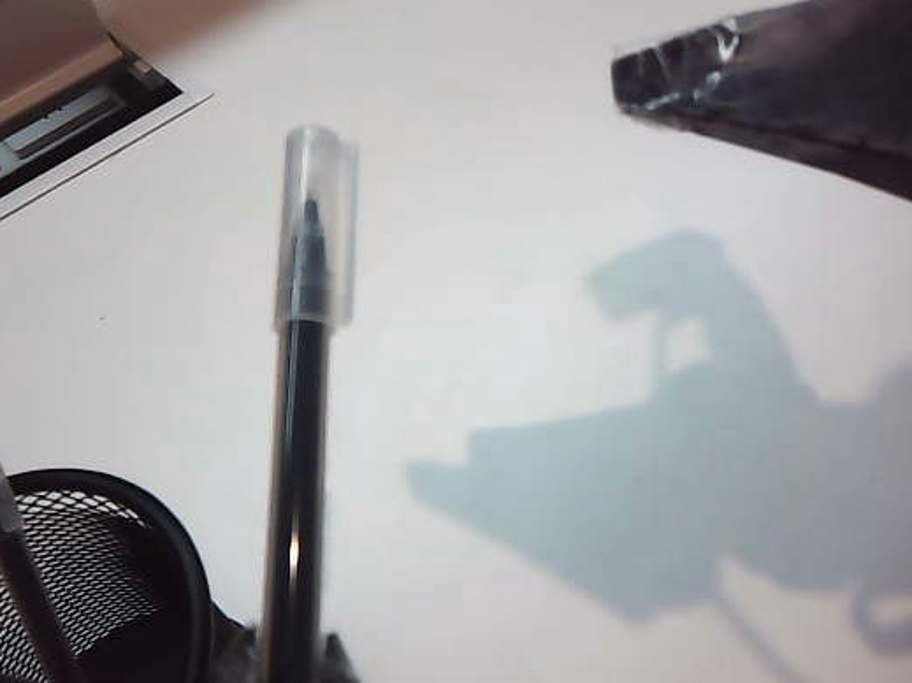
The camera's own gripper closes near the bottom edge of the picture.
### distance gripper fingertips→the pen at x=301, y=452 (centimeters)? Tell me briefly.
That's about 3 cm.

